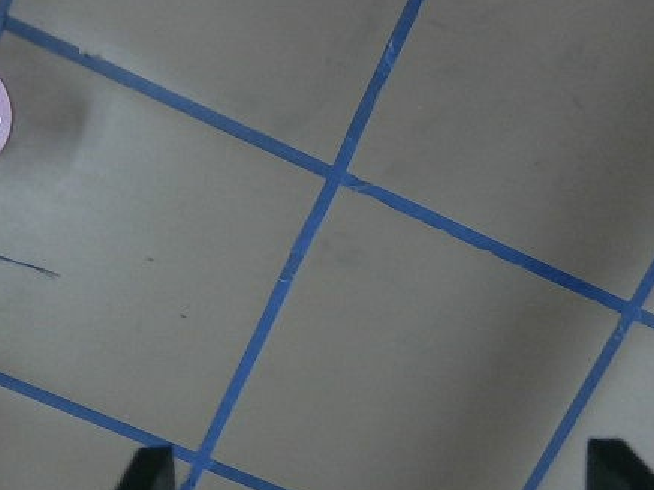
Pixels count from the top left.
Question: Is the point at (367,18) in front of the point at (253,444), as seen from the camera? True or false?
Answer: true

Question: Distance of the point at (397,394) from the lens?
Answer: 52.1cm

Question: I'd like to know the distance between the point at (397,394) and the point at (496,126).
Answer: 20.7cm

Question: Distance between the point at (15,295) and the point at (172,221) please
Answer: 12.6cm

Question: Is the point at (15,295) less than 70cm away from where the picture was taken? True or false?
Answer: true

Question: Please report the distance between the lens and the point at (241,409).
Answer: 52.2cm

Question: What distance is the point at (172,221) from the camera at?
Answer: 48.6cm

